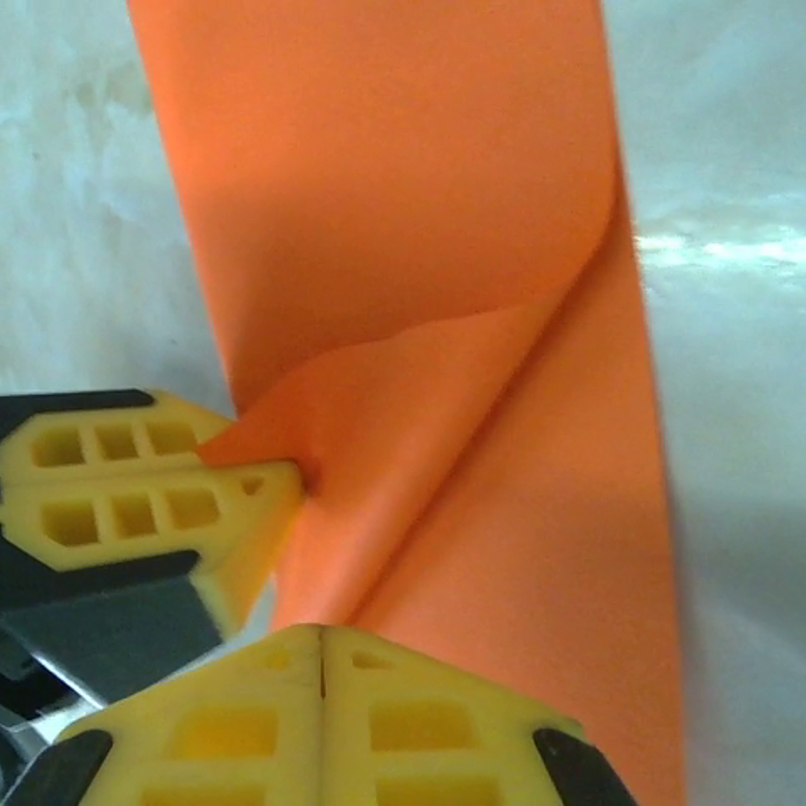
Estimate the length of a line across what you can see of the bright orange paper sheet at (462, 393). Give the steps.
Physical size ≈ 8.1 cm
Opposite edges: (234, 426), (648, 367)
Size in pixels = √((648 − 234)² + (426 − 367)²) = 418 px
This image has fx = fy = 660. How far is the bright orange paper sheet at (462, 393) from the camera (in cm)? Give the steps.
Distance = focal length × physical size ÷ size in pixels = 660 × 8.1 ÷ 418 = 12.8 cm
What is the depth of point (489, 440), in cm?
12.3
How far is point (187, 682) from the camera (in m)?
0.073
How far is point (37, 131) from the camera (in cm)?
21.1
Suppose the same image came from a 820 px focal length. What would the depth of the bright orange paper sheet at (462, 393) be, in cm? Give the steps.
Distance = focal length × physical size ÷ size in pixels = 820 × 8.1 ÷ 418 = 15.9 cm
